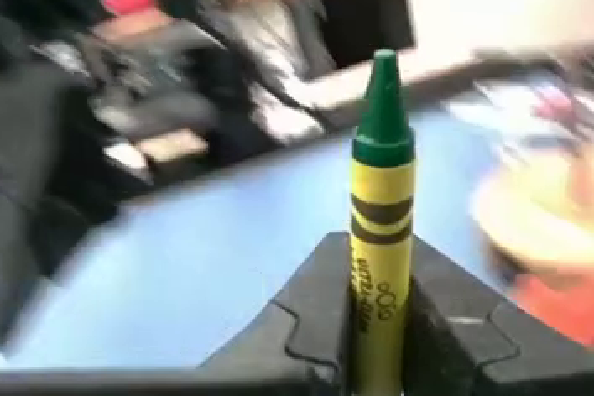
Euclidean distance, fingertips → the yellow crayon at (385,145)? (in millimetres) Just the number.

45

